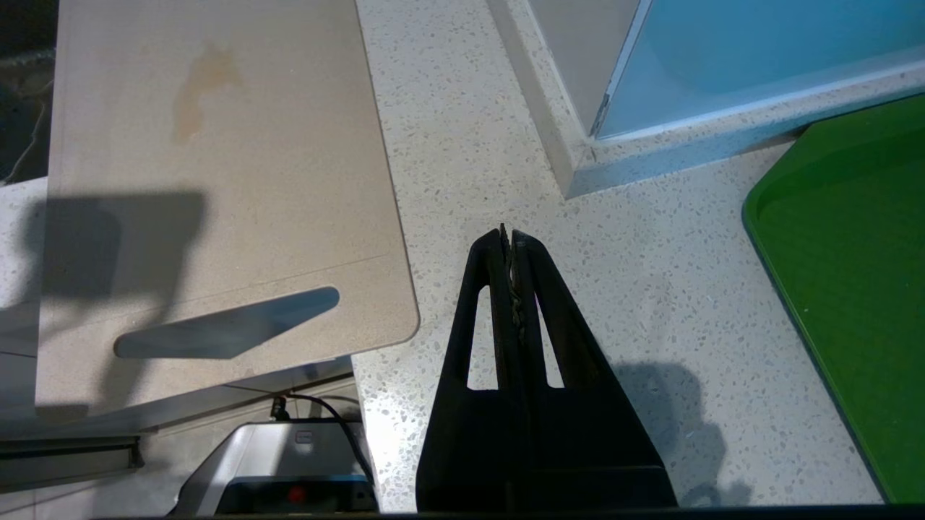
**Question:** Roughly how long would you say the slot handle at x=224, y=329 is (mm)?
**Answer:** Approx. 141 millimeters.

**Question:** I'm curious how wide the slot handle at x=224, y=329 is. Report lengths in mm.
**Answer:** Approx. 33 millimeters.

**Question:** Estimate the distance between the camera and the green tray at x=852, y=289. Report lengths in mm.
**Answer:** Approx. 304 millimeters.

